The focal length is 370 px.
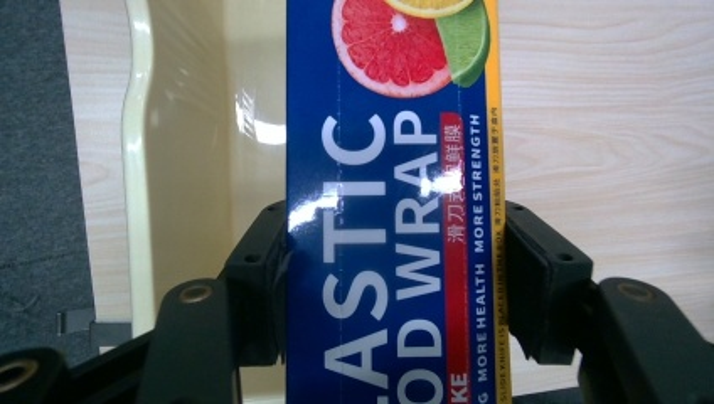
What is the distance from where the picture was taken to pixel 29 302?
3.104ft

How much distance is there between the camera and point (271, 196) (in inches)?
12.51

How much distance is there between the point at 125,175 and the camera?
16.3 centimetres

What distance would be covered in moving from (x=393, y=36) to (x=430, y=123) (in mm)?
23

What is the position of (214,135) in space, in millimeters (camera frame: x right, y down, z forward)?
(-106, -50, 274)

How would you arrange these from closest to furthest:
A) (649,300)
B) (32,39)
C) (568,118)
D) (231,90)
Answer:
1. (649,300)
2. (231,90)
3. (568,118)
4. (32,39)

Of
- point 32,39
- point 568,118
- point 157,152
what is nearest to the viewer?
point 157,152

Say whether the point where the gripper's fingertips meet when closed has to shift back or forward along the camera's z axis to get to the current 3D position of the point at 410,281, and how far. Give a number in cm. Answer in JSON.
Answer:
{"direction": "back", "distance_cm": 2.9}

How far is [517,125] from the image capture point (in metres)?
0.350

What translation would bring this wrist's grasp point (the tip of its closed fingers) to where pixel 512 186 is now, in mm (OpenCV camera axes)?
(142, -22, 241)

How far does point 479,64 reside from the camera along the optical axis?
8.9cm

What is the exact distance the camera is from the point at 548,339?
7.5cm

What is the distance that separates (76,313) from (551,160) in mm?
485

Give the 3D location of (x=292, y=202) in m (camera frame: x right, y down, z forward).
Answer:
(-0.015, 0.000, 0.085)

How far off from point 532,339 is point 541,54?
349 mm

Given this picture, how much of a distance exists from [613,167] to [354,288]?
1.297ft

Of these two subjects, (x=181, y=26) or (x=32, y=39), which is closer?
(x=181, y=26)

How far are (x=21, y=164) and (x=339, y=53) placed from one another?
1.187 meters

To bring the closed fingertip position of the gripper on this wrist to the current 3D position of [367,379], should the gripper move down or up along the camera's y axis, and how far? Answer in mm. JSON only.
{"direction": "down", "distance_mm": 33}

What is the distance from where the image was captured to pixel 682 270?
15.58 inches

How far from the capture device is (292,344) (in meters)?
0.082

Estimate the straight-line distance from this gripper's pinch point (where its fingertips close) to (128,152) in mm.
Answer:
126

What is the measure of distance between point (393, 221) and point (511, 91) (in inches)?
12.41

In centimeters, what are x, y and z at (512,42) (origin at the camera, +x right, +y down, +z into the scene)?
(14.9, -15.0, 34.2)

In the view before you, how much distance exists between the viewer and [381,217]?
85mm

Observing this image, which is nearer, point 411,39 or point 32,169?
point 411,39

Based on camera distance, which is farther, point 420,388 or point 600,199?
point 600,199
